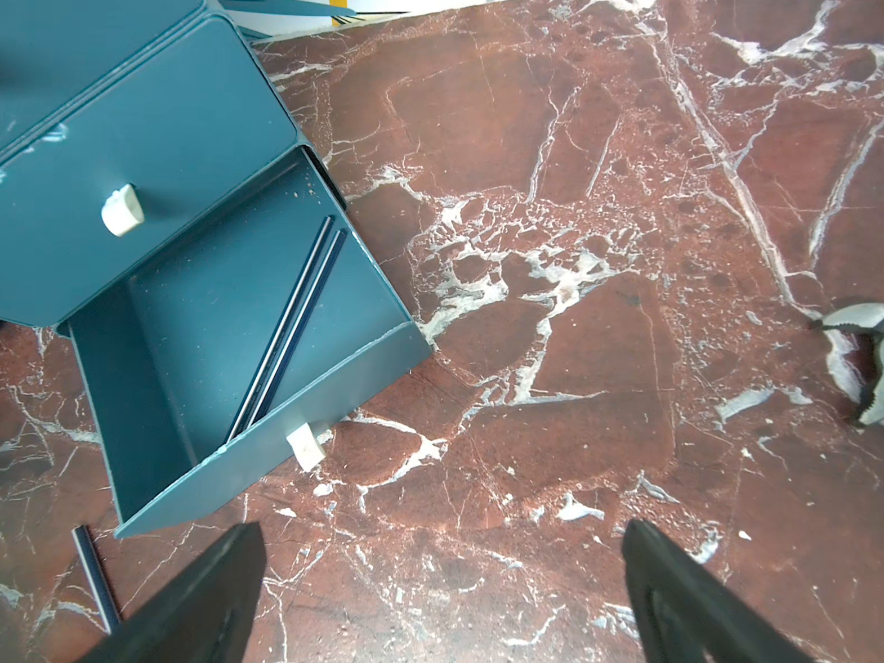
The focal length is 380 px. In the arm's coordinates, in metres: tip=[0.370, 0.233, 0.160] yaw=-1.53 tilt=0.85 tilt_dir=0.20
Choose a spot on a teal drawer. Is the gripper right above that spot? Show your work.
Teal drawer: at (16, 254)
Spot straight below the gripper: (483, 510)
Error right in the picture: about -0.217 m
Error up in the picture: about 0.109 m
Picture right, in the arm's axes = (cos(yaw), sin(yaw)) = (cos(-1.53), sin(-1.53)) = (0.041, -0.999)
Picture up, in the arm's axes = (-sin(yaw), cos(yaw)) = (0.999, 0.041)
Move = error right * picture right + error up * picture up = -0.217 * (0.041, -0.999) + 0.109 * (0.999, 0.041) = (0.100, 0.221) m
Goal = tip + move = (0.370, 0.233) + (0.100, 0.221) = (0.470, 0.454) m
Length of the move = sqrt(0.100^2 + 0.221^2) = 0.243 m
Lined up (within 0.02 m)? 0.243 >= 0.02, so no
